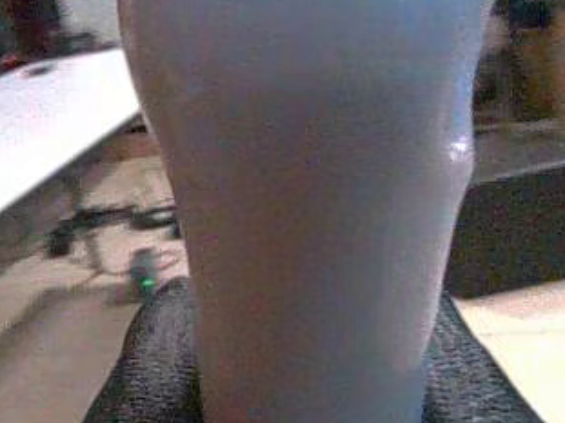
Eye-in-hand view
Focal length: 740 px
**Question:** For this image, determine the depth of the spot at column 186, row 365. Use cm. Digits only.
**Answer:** 6.8

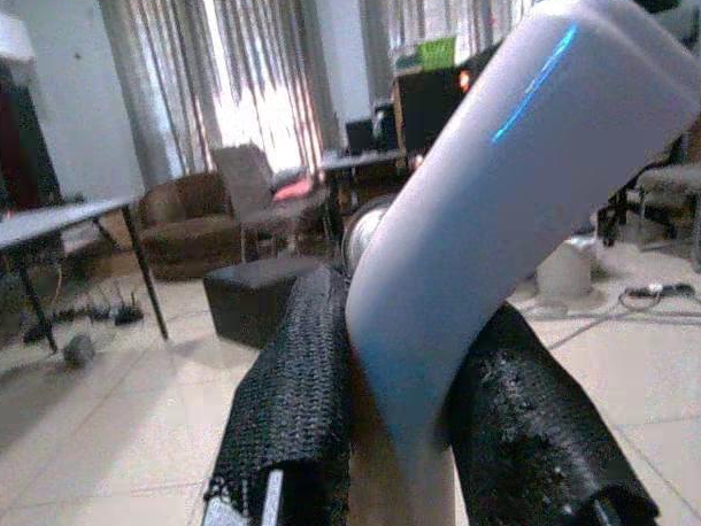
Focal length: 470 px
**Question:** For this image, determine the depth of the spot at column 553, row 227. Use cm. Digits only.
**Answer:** 6.6

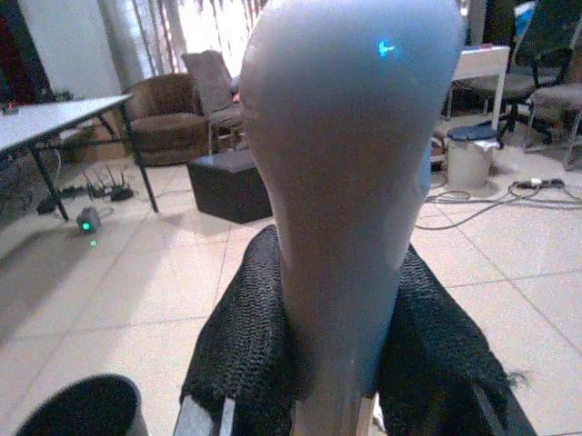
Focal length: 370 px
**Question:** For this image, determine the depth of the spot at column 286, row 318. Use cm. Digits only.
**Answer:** 6.1

